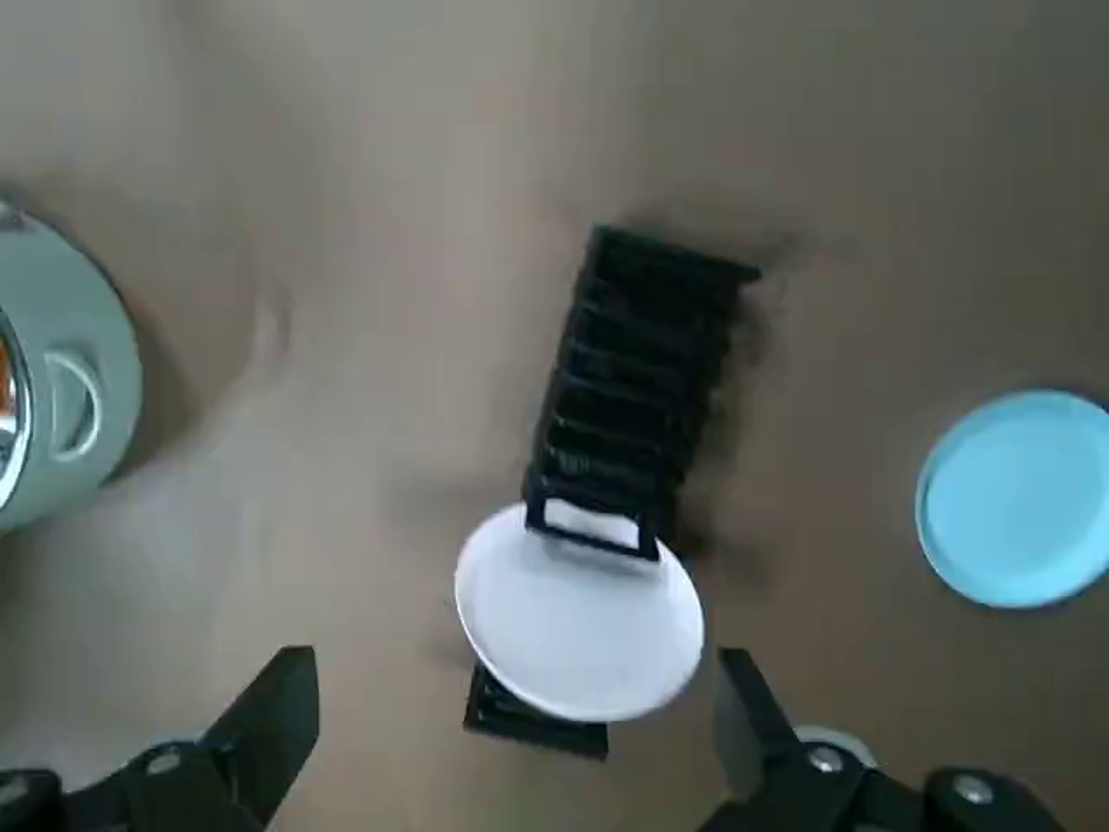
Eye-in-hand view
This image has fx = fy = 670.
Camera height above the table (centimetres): 54.5
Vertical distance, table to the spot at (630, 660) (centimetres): 11.8
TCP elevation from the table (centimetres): 40.3
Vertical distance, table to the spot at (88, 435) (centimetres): 8.7
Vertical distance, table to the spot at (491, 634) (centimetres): 12.7
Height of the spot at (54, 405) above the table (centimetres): 11.6
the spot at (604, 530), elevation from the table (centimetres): 4.1
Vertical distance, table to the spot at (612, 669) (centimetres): 12.7
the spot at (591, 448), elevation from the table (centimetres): 3.8
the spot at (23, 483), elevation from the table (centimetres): 12.6
